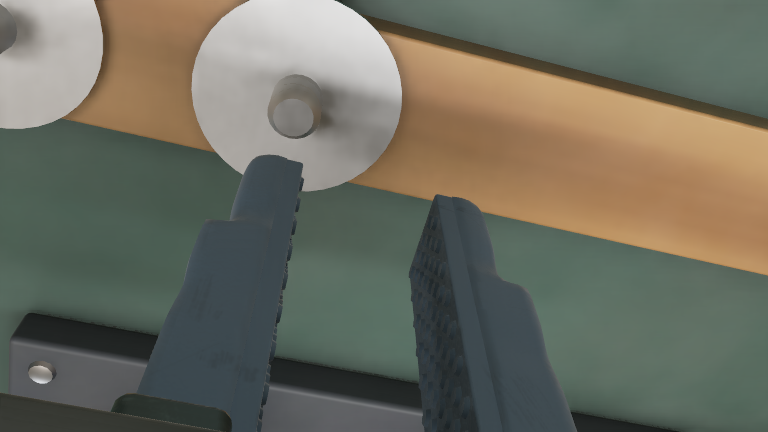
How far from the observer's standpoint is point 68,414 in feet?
0.201

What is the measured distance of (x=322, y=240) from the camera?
0.689ft

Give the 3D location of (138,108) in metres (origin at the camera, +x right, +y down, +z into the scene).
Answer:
(-0.059, -0.026, 0.177)

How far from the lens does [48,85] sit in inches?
6.74

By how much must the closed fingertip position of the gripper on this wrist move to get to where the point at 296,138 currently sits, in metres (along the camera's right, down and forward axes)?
(-0.015, -0.018, 0.015)

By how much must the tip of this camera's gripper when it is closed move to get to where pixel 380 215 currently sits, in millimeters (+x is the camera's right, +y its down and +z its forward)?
(4, -1, 54)

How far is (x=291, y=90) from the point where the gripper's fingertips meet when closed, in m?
0.034

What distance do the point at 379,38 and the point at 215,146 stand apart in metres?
0.048

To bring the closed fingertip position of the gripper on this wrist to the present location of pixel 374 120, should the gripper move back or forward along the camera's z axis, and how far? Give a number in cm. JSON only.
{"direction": "forward", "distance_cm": 2.5}

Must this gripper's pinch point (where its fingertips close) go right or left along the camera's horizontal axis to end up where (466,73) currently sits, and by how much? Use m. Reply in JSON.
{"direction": "right", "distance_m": 0.025}

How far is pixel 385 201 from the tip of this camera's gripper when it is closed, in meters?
0.052

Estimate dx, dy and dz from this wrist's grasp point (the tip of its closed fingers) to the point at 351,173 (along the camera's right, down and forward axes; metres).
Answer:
(-0.003, -0.011, 0.032)

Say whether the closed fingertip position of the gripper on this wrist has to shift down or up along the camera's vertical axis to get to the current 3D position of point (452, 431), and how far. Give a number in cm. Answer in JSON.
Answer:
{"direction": "down", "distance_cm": 2.9}

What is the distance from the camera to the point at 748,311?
227 mm

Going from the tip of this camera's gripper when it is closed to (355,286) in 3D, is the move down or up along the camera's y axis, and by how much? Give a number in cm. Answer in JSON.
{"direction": "down", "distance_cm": 2.0}

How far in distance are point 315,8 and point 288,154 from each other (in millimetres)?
37

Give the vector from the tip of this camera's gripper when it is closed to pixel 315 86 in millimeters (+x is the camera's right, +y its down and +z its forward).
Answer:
(-11, -31, 18)

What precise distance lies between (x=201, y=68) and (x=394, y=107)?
46 mm

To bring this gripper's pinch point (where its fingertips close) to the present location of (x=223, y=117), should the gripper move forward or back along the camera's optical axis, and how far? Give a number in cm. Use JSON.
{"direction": "forward", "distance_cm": 2.3}

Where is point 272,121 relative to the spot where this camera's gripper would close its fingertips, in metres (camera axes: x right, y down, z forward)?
(-0.020, -0.022, 0.012)
